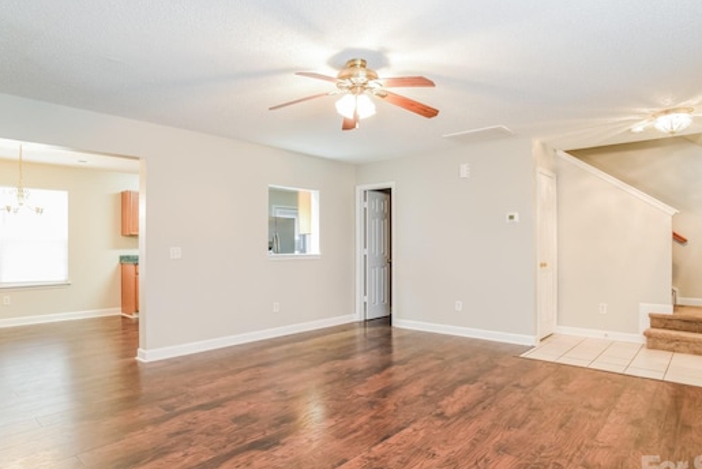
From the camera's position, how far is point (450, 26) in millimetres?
2435

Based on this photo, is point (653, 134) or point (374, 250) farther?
point (374, 250)

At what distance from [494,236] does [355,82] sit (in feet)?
10.3

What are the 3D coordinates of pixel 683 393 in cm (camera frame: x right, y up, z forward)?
(265, -127, 337)

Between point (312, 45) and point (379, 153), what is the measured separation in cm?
330

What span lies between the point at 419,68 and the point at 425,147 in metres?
2.64

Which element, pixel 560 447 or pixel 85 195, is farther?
pixel 85 195

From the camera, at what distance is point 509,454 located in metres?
2.38

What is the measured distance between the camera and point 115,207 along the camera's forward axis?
7342 millimetres

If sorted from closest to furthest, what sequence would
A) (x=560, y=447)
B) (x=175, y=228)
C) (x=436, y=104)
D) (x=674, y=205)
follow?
1. (x=560, y=447)
2. (x=436, y=104)
3. (x=175, y=228)
4. (x=674, y=205)

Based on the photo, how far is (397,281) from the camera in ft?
20.5

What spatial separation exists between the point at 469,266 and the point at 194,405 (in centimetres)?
374

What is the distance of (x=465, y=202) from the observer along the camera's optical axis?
5596 mm

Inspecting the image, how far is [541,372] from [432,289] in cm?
213

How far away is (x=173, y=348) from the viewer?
4.50 meters

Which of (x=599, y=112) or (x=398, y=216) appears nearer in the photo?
(x=599, y=112)

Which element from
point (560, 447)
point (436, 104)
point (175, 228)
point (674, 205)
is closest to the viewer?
point (560, 447)

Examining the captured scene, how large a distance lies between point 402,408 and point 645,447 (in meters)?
1.48

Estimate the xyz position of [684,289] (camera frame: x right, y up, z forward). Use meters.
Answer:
(4.67, -0.78, 5.95)

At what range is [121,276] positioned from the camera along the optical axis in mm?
7313

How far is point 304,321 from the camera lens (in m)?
5.92

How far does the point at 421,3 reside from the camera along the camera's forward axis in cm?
220

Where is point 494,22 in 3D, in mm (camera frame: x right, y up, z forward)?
(798, 1180, 2395)
